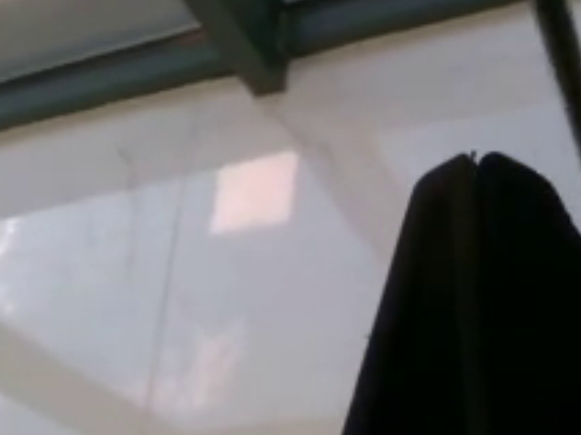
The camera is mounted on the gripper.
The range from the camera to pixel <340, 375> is 1.31 meters.
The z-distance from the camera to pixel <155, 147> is 1.75 meters.
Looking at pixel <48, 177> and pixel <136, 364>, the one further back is pixel <48, 177>.
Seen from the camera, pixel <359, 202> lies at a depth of 1.49 meters.
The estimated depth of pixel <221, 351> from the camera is 1.45 meters.
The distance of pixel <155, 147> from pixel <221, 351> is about 0.48 meters.
